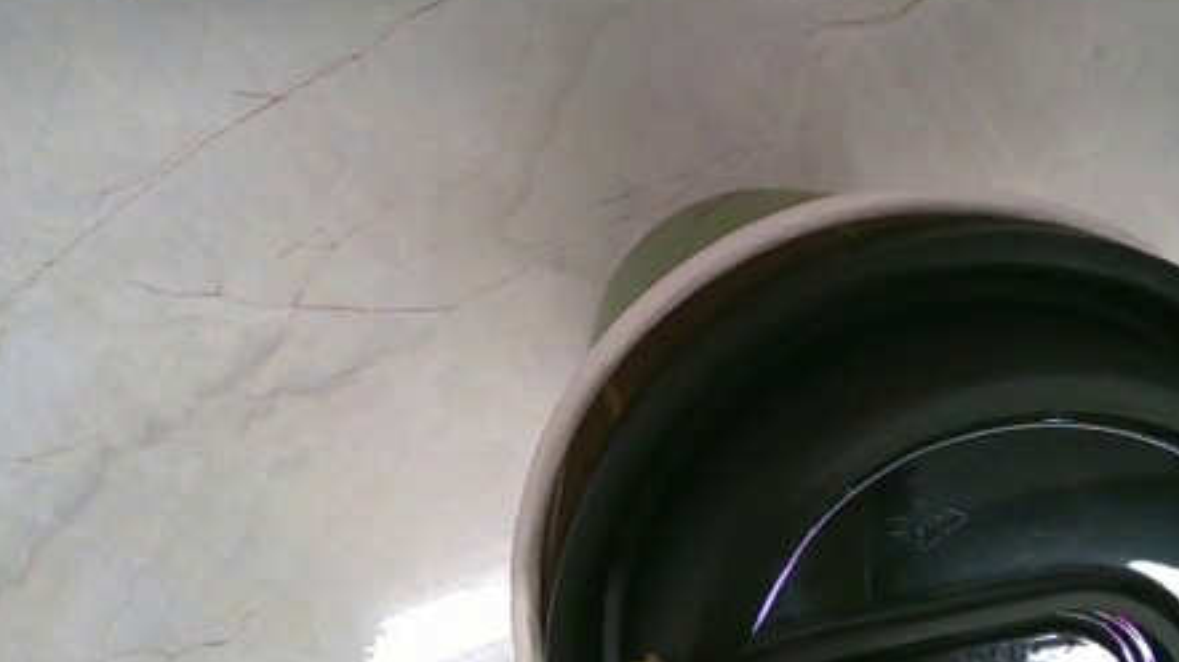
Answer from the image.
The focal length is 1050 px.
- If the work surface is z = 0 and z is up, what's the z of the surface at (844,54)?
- about 0.0 cm
